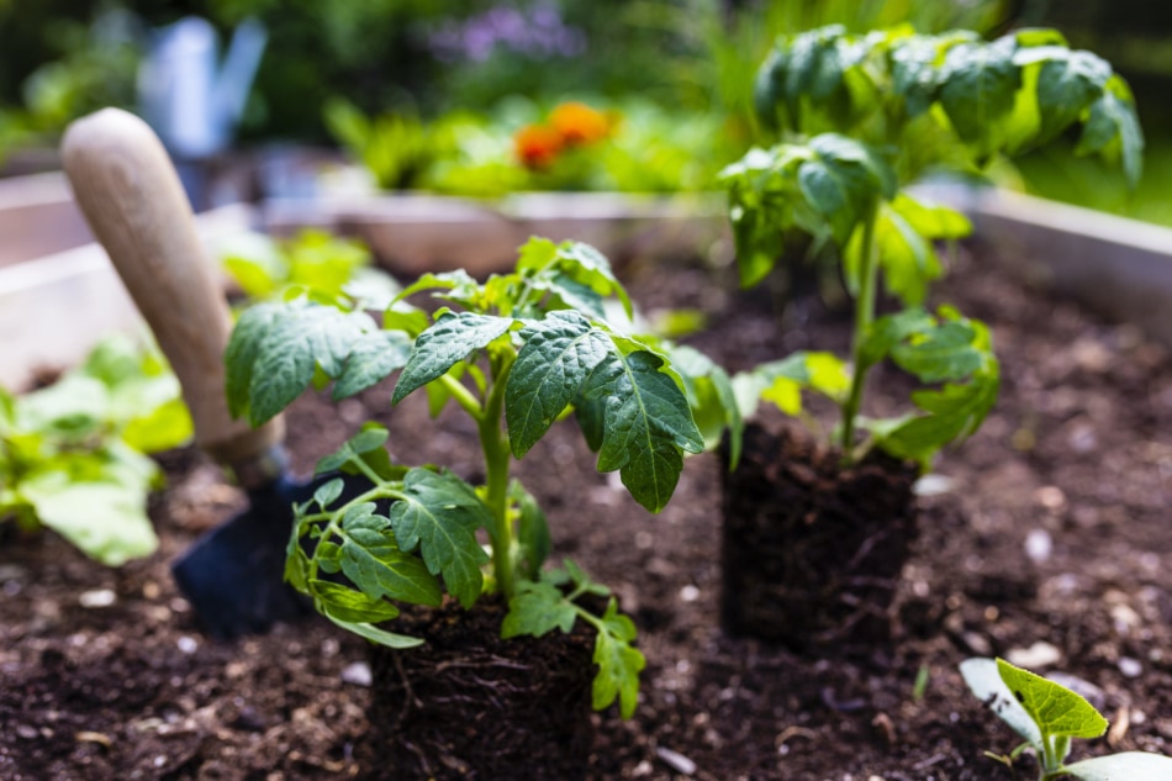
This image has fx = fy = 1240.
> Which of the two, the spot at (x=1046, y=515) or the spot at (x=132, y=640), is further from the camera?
spot at (x=1046, y=515)
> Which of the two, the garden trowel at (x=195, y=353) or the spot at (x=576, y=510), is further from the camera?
spot at (x=576, y=510)
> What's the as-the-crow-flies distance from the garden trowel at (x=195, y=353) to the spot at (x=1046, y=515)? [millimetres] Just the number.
468
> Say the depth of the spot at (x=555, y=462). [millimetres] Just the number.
754
